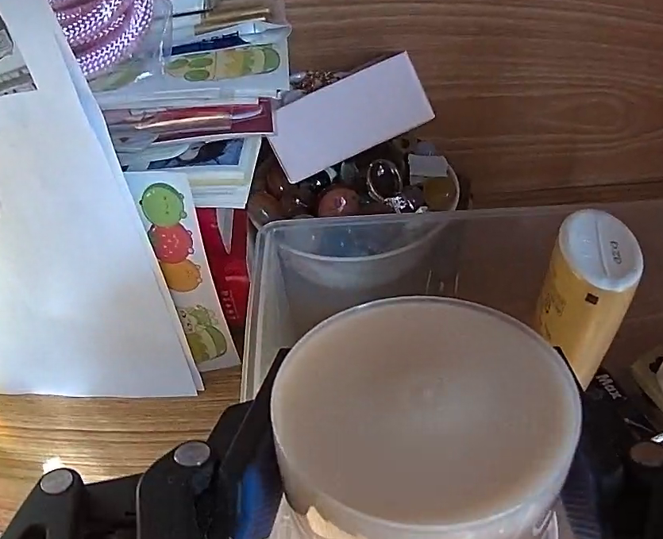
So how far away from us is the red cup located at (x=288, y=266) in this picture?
There isn't a red cup in this view.

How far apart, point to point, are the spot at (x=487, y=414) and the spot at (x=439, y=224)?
~12.6 centimeters

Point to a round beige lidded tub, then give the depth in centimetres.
(x=422, y=421), 6.9 centimeters

